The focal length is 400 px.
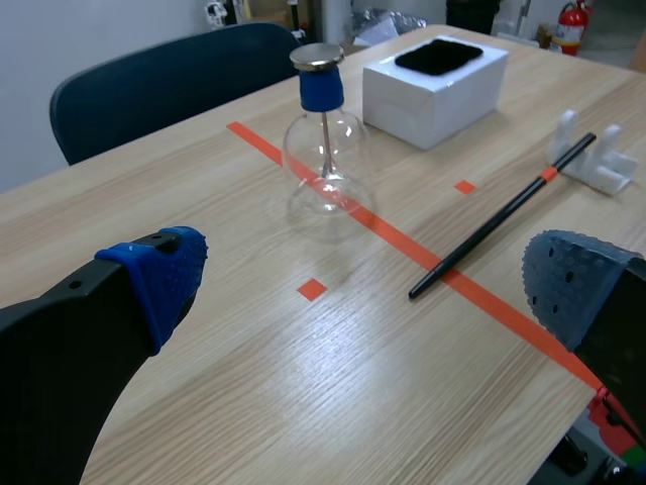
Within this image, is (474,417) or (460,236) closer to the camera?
(474,417)

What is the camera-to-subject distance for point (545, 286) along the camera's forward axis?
0.10 meters

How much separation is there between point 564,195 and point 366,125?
262 mm

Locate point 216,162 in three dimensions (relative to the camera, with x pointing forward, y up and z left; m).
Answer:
(0.505, 0.112, 0.140)

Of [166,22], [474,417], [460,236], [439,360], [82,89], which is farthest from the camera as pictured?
[166,22]

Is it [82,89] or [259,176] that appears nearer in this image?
[259,176]

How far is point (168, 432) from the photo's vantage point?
27.0 centimetres

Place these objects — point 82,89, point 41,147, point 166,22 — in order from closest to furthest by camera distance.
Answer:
point 82,89
point 41,147
point 166,22

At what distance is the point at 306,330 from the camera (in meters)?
0.32

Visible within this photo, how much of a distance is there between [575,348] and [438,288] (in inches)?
10.02

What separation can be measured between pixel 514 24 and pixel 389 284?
251.1 cm

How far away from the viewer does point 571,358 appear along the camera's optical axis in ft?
0.95

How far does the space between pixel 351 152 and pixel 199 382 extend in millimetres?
238

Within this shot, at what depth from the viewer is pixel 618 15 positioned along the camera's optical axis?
2.55 meters

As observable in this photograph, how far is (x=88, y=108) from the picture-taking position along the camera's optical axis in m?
0.55

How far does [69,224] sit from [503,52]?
21.94 inches

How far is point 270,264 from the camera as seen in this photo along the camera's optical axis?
1.230ft

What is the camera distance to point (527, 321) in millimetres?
313

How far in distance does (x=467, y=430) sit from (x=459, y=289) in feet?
0.39

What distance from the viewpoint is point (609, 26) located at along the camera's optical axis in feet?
8.00

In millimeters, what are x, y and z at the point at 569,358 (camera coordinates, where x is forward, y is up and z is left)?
(288, -80, -178)

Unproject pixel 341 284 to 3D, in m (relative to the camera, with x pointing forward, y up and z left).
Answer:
(0.352, -0.031, -0.013)

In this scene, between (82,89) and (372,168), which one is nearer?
(372,168)
